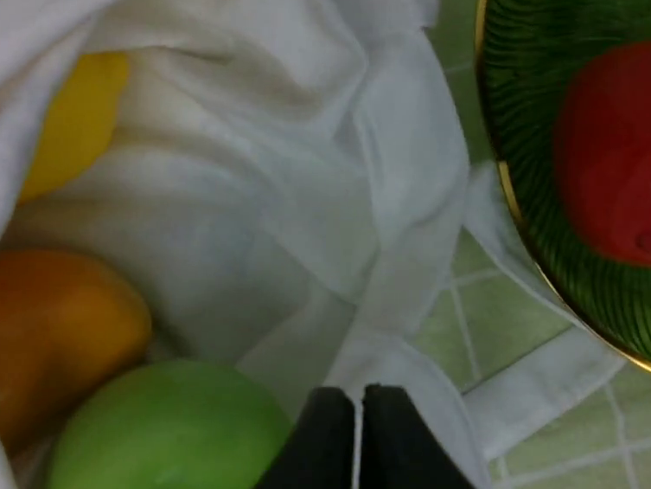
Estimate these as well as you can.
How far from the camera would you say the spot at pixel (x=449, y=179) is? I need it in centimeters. 21.1 cm
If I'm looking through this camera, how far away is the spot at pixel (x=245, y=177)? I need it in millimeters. 253 mm
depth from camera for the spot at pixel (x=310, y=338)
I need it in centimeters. 25.3 cm
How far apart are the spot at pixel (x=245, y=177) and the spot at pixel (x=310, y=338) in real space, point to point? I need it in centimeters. 5.6 cm
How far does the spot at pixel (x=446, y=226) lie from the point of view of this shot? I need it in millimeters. 221 mm
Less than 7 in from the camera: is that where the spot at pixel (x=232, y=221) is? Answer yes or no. No
